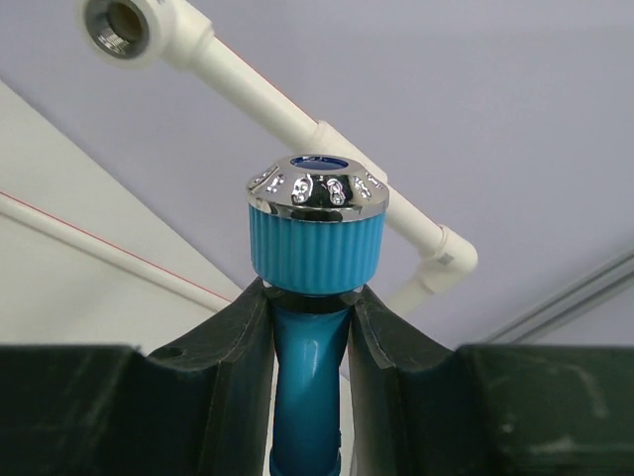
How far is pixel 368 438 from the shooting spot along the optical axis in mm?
78

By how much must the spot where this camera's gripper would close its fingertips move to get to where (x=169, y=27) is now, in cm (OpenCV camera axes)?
(-6.9, -12.0, 3.7)

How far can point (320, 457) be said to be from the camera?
10.9cm

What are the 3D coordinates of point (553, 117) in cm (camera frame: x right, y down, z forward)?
(30.2, -15.4, 49.3)

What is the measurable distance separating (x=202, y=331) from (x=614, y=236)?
2.078 ft

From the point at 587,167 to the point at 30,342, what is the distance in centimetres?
70.7

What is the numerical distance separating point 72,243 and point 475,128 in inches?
22.37

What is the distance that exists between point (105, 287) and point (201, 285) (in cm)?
15.7

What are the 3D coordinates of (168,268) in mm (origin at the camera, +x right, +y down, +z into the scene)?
(-240, 49, 621)

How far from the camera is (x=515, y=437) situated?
0.095ft

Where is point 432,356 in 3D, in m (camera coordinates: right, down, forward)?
(0.022, 0.023, 0.074)

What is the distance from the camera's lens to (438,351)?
0.253 feet

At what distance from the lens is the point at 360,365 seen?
3.57 inches

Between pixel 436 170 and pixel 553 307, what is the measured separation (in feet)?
0.914

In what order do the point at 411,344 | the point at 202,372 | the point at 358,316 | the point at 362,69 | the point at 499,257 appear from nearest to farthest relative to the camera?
the point at 202,372, the point at 411,344, the point at 358,316, the point at 362,69, the point at 499,257

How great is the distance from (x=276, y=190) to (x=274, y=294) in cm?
3.1

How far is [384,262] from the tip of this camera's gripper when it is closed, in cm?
50.1

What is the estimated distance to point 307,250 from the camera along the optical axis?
0.313 feet

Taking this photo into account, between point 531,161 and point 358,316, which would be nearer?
point 358,316

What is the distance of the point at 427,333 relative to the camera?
674 millimetres

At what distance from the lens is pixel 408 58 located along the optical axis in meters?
0.501

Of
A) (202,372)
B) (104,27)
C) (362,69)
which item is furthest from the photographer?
(362,69)

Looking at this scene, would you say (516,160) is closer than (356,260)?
No

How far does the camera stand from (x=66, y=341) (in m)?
0.441

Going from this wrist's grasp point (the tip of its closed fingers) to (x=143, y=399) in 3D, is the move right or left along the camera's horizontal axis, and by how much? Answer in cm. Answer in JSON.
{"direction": "left", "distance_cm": 1.7}

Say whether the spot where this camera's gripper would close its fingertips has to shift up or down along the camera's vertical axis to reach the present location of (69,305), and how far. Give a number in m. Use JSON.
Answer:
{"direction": "down", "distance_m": 0.066}

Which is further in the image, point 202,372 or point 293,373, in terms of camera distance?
point 293,373
